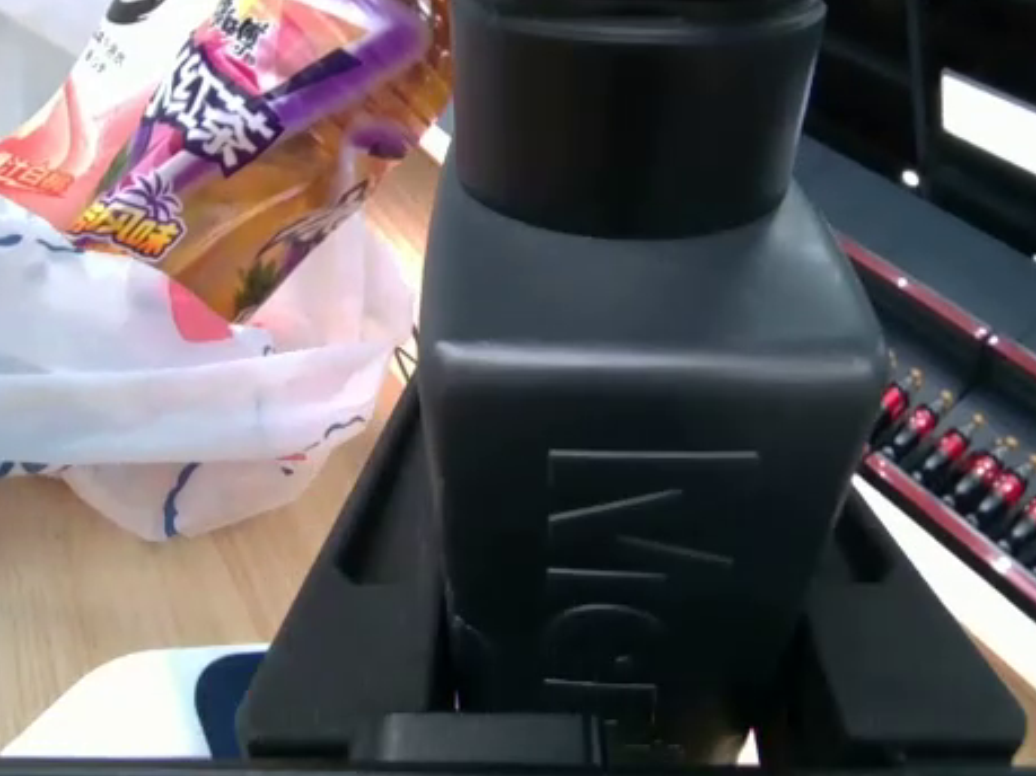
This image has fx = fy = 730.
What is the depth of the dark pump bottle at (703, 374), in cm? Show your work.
True size ≈ 3.4 cm
Endpoints: (418, 374), (883, 374)
Size in the image = 883 − 418 = 465 px
Distance = focal length × true size ÷ size in the image = 730 × 3.4 ÷ 465 = 5.3 cm
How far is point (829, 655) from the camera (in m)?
0.07
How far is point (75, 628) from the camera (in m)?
0.19
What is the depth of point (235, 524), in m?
0.28
